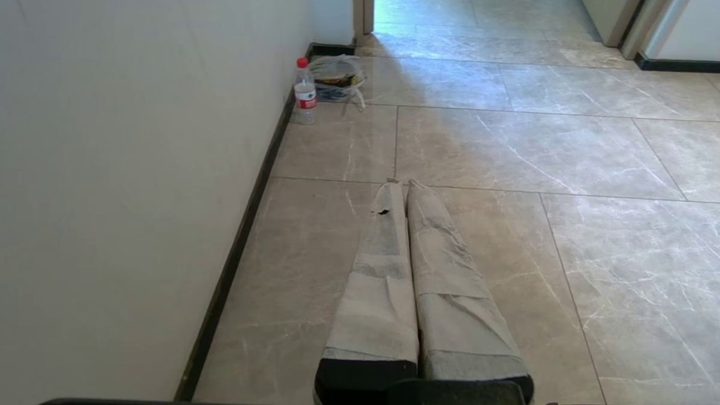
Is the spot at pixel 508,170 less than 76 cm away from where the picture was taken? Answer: No.
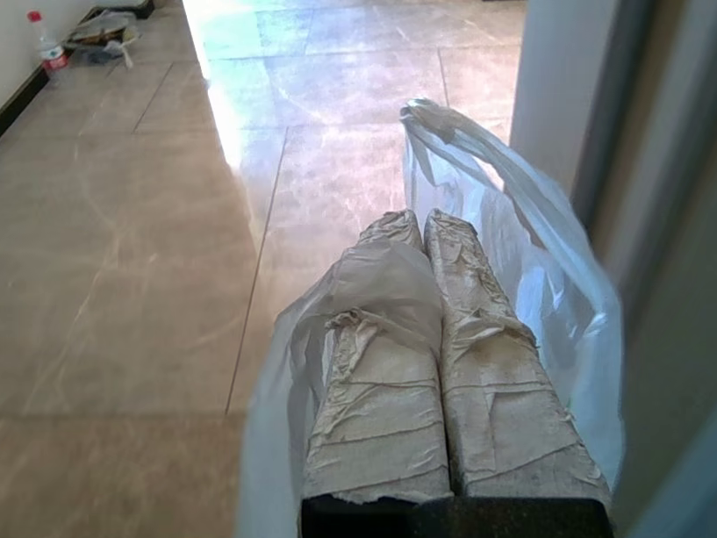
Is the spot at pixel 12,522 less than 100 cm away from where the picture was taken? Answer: Yes.
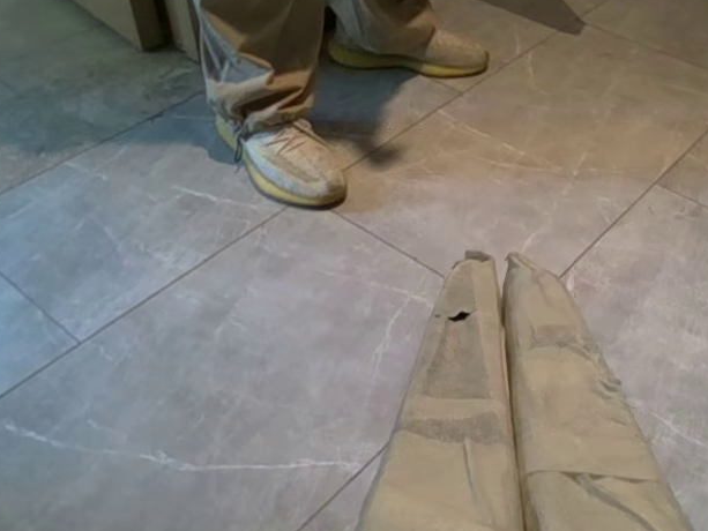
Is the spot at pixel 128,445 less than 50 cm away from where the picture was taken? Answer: No.
